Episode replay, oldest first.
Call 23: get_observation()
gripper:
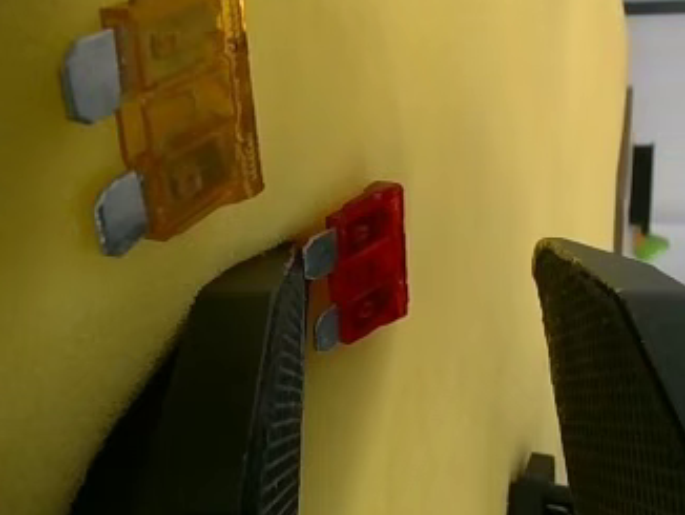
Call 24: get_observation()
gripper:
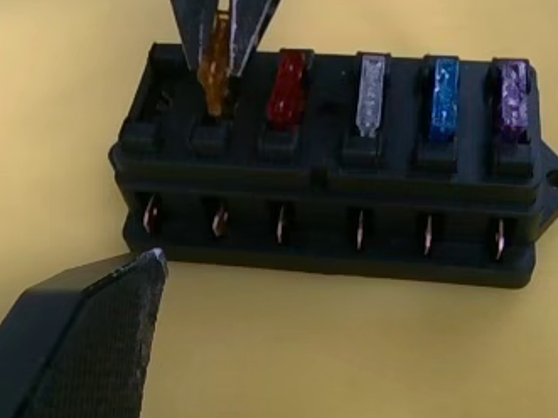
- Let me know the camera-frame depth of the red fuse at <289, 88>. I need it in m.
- 0.148 metres
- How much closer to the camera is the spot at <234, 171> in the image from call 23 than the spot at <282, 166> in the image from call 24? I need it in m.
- 0.070 metres
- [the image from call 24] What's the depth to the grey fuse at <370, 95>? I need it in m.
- 0.145 metres
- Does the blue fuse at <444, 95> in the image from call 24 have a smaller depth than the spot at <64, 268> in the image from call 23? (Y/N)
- N
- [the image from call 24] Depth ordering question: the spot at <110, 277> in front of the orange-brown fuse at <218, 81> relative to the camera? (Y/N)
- Y
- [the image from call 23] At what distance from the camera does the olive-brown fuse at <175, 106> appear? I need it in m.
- 0.068 metres
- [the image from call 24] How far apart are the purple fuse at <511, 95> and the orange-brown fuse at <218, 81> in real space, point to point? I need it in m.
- 0.063 metres
